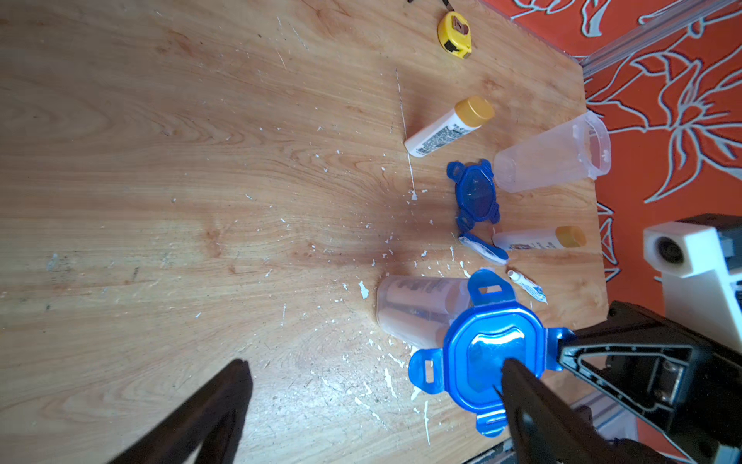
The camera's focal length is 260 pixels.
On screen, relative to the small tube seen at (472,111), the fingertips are lower.
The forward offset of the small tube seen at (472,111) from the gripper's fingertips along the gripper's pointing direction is 22.5 cm.
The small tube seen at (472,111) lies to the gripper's right.
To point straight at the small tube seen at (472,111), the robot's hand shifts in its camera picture up.
